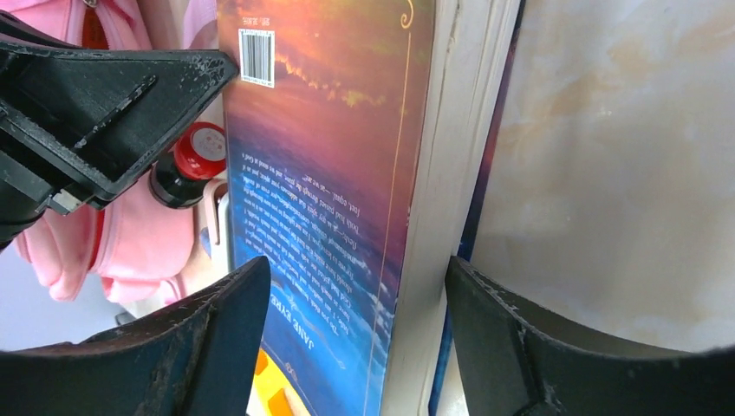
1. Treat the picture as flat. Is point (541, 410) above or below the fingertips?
below
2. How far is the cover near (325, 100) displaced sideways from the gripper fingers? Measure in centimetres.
left: 1.1 cm
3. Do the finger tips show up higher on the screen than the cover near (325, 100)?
no
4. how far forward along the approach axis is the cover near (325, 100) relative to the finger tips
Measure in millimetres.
36 mm
